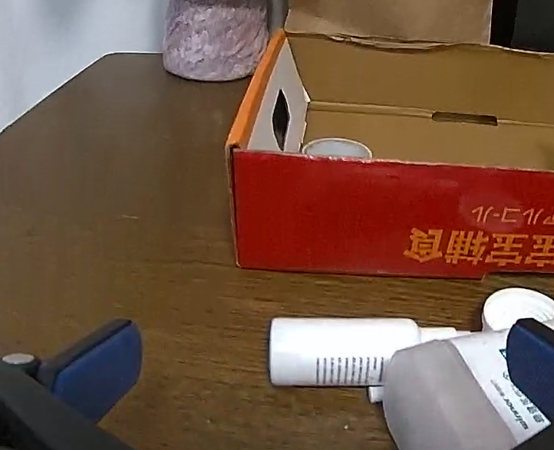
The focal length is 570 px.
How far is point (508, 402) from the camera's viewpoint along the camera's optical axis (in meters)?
0.17

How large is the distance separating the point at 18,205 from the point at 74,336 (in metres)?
0.14

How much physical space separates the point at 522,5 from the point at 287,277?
33.7 cm

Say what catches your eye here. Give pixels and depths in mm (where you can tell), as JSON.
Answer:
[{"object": "white cup", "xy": [337, 149]}, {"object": "box", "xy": [506, 224], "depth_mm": 268}, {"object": "table", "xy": [84, 208], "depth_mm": 353}, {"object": "squat white bottle", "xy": [335, 353], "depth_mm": 220}]

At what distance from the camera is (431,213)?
269 millimetres

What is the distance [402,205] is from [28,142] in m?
0.32

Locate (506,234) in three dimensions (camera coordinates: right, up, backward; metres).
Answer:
(0.114, -0.006, -0.272)

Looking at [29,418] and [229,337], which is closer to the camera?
[29,418]

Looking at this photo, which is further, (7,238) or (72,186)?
(72,186)

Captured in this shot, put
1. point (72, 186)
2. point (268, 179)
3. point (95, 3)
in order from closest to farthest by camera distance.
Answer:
point (268, 179)
point (72, 186)
point (95, 3)

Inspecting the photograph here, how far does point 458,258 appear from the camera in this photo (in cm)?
28.4

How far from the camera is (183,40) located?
53.0 centimetres

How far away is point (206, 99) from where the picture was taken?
511 mm

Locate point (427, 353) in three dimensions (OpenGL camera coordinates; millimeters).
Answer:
(52, -46, -192)

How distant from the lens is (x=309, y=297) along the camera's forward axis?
28.5cm

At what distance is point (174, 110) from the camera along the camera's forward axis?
19.16 inches

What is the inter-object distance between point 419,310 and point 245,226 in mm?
95

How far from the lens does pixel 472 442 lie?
6.38 inches
